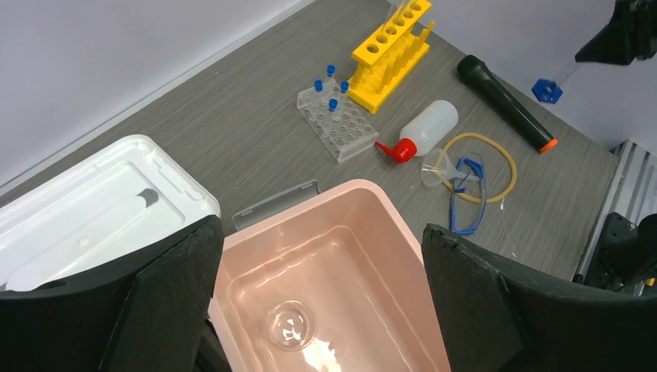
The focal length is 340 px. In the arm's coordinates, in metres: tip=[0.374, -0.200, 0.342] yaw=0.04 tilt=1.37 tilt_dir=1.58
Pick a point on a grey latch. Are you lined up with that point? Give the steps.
Grey latch: pixel (297, 194)
Spot straight below the gripper: (288, 320)
Gap right in the picture ≈ -0.001 m
Gap up in the picture ≈ 0.118 m
Picture right, in the arm's axes = (cos(yaw), sin(yaw)) = (cos(0.04), sin(0.04)) = (0.999, 0.040)
Picture up, in the arm's axes = (-sin(yaw), cos(yaw)) = (-0.040, 0.999)
Move = gap right × picture right + gap up × picture up = -0.001 × (0.999, 0.040) + 0.118 × (-0.040, 0.999) = (-0.006, 0.118) m
Goal = tip + move = (0.374, -0.200) + (-0.006, 0.118) = (0.368, -0.082) m
Distance to move = √((-0.006)² + 0.118²) = 0.118 m
Lined up (within 0.02 m)? 0.118 ≥ 0.02, so no
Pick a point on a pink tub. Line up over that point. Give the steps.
Pink tub: pixel (322, 305)
Spot straight below the gripper: (288, 320)
Gap right in the picture ≈ 0.044 m
Gap up in the picture ≈ 0.019 m
Picture right, in the arm's axes = (cos(yaw), sin(yaw)) = (cos(0.04), sin(0.04)) = (0.999, 0.040)
Picture up, in the arm's axes = (-sin(yaw), cos(yaw)) = (-0.040, 0.999)
Move = gap right × picture right + gap up × picture up = 0.044 × (0.999, 0.040) + 0.019 × (-0.040, 0.999) = (0.043, 0.021) m
Goal = tip + move = (0.374, -0.200) + (0.043, 0.021) = (0.417, -0.179) m
Distance to move = √(0.043² + 0.021²) = 0.048 m
Lined up before the move (within 0.02 m)? 0.048 ≥ 0.02, so no
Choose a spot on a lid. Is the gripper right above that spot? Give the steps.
Lid: pixel (126, 198)
Spot straight below the gripper: (288, 320)
Gap right in the picture ≈ -0.226 m
Gap up in the picture ≈ 0.147 m
Picture right, in the arm's axes = (cos(yaw), sin(yaw)) = (cos(0.04), sin(0.04)) = (0.999, 0.040)
Picture up, in the arm's axes = (-sin(yaw), cos(yaw)) = (-0.040, 0.999)
Move = gap right × picture right + gap up × picture up = -0.226 × (0.999, 0.040) + 0.147 × (-0.040, 0.999) = (-0.232, 0.138) m
Goal = tip + move = (0.374, -0.200) + (-0.232, 0.138) = (0.142, -0.062) m
Distance to move = √((-0.232)² + 0.138²) = 0.270 m
Lined up (within 0.02 m)? 0.270 ≥ 0.02, so no
